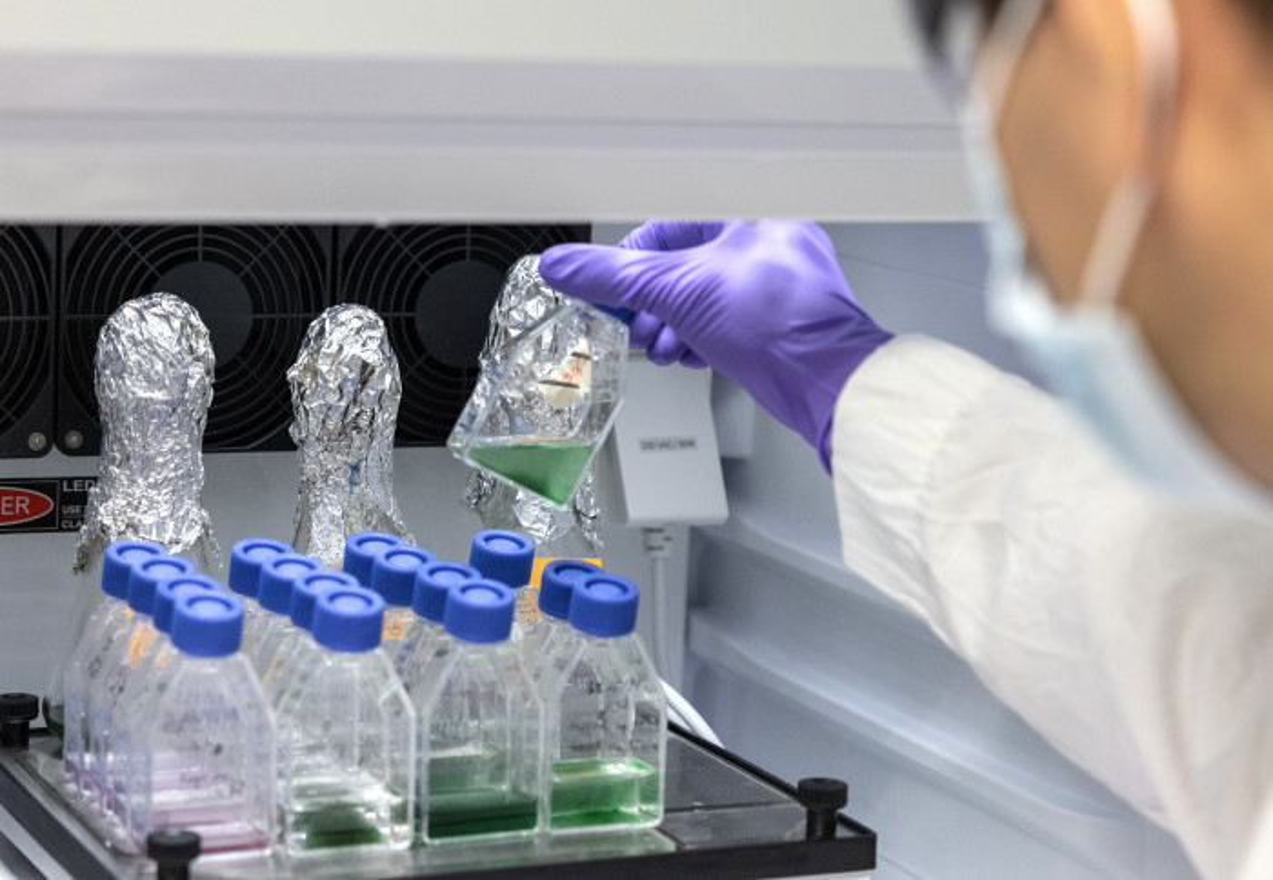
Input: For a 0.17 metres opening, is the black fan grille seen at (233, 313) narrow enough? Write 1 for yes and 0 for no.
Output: 1
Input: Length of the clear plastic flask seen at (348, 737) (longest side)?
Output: Around 0.10 metres, longest side.
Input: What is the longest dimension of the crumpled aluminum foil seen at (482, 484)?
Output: I make the crumpled aluminum foil seen at (482, 484) about 0.13 metres.
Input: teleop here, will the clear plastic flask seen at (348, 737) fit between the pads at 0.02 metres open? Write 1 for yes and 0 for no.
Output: 0
